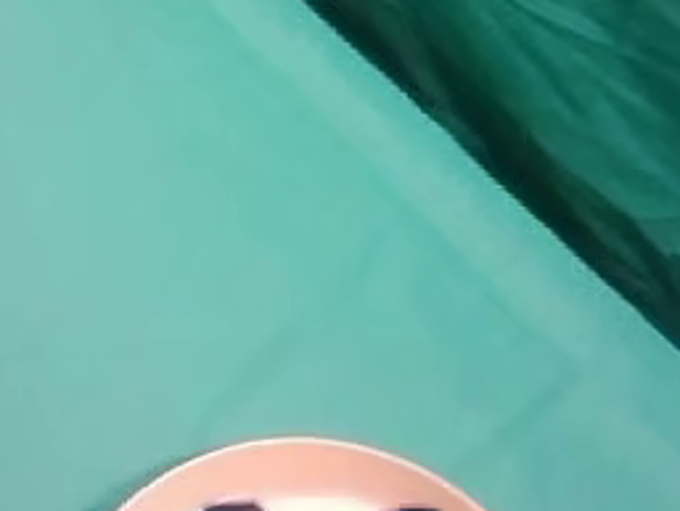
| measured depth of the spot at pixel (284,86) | 47.4 centimetres |
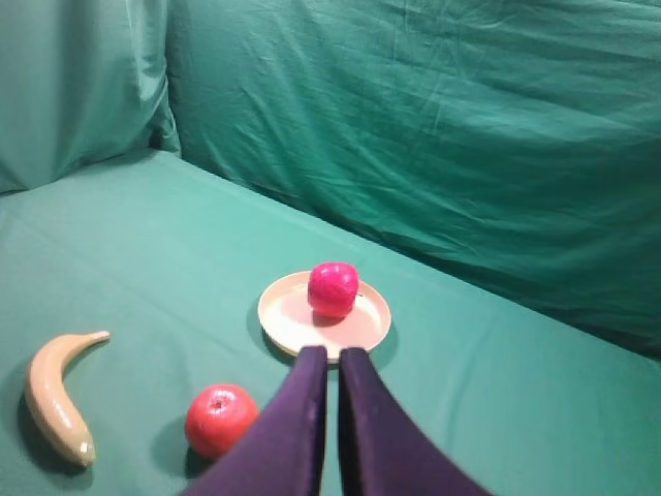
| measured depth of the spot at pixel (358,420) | 8.6 centimetres |
